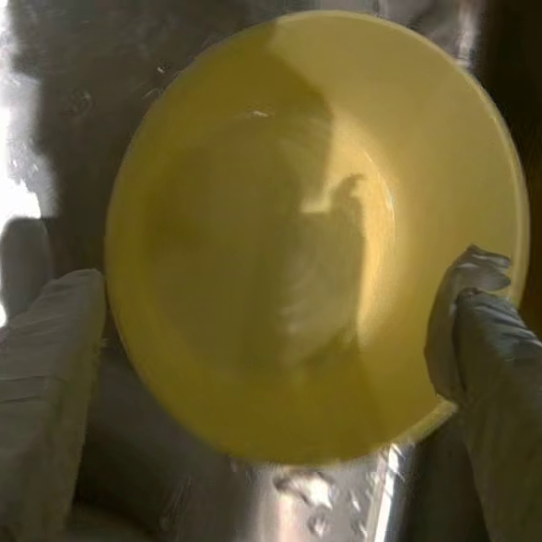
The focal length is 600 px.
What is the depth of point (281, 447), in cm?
17.8
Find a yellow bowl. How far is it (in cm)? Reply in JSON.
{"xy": [320, 173], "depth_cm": 19.0}
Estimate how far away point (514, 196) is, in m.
0.169
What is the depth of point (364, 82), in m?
0.170
